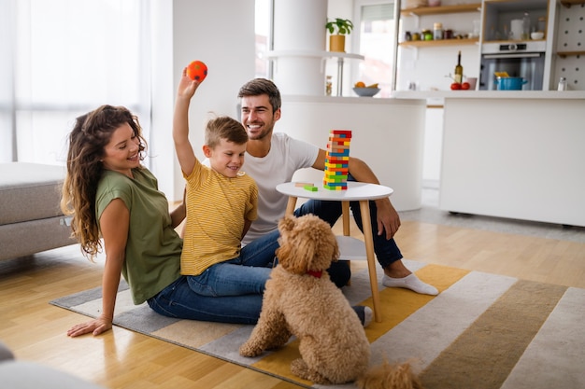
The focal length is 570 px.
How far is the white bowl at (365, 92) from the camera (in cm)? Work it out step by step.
Opposite edges: (352, 90), (380, 90)
Physical size ≈ 21.0 cm
Size in the image = 380 − 352 = 28 px
Depth = focal length × physical size ÷ size in the image = 570 × 21.0 ÷ 28 = 427.5 cm
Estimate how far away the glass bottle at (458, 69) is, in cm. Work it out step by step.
Opposite edges: (460, 50), (457, 83)
Physical size ≈ 27.1 cm
Size in the image = √((460 − 457)² + (83 − 50)²) = 33 px
Depth = focal length × physical size ÷ size in the image = 570 × 27.1 ÷ 33 = 468.1 cm
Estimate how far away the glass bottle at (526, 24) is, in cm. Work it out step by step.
Opposite edges: (526, 12), (526, 39)
Physical size ≈ 27.5 cm
Size in the image = 39 − 12 = 27 px
Depth = focal length × physical size ÷ size in the image = 570 × 27.5 ÷ 27 = 580.6 cm
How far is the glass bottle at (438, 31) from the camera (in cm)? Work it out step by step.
Opposite edges: (438, 22), (438, 39)
Physical size ≈ 19.6 cm
Size in the image = 39 − 22 = 17 px
Depth = focal length × physical size ÷ size in the image = 570 × 19.6 ÷ 17 = 657.2 cm
